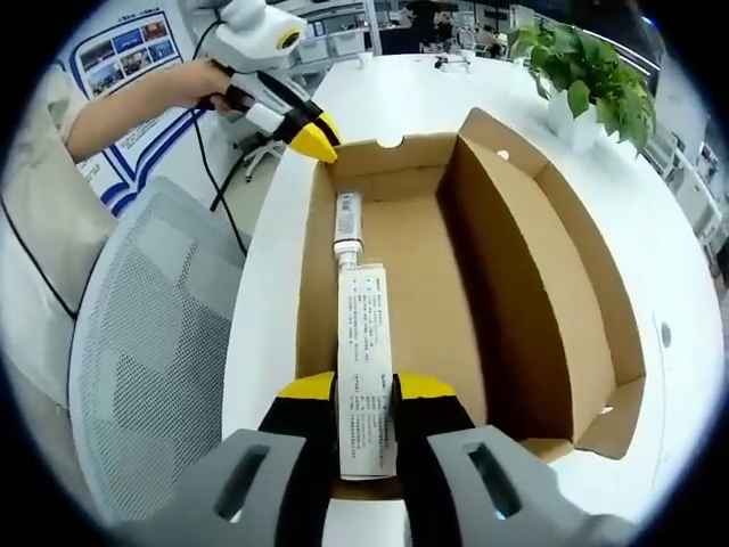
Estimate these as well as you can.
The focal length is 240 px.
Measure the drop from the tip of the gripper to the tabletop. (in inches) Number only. 2.9
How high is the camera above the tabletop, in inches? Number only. 8.3
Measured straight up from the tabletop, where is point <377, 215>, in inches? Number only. 0.0
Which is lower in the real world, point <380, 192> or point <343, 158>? point <380, 192>
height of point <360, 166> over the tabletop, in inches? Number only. 2.4
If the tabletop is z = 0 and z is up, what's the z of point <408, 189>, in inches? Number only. 0.7
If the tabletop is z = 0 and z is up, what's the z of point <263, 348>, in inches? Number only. 0.0
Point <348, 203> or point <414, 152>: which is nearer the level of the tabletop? point <348, 203>
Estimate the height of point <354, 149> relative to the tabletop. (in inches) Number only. 3.2
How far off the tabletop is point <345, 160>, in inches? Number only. 2.8
